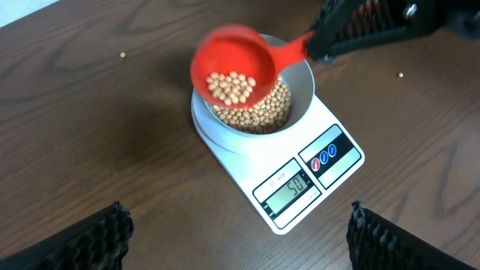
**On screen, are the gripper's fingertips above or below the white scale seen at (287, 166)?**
below

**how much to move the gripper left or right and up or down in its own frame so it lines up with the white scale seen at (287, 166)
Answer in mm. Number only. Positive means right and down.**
55, 89

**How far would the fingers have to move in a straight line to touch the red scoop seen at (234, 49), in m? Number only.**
0.126

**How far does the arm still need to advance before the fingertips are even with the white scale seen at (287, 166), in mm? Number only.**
175

